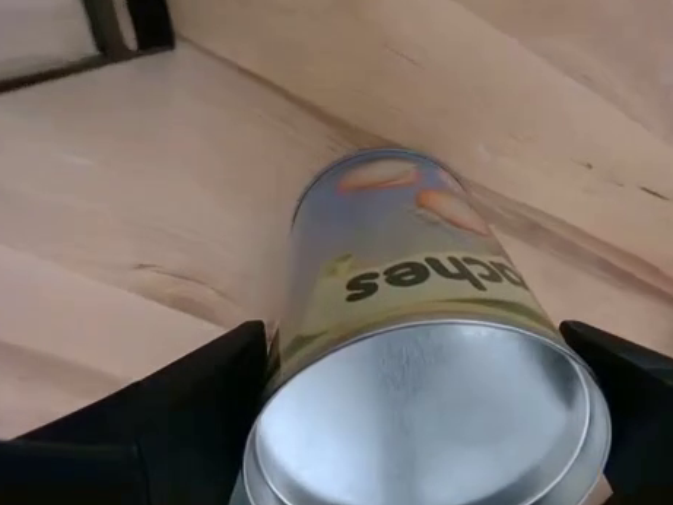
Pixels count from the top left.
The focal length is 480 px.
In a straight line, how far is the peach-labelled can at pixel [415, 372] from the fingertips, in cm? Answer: The peach-labelled can at pixel [415, 372] lies roughly 2.2 centimetres from the fingertips.
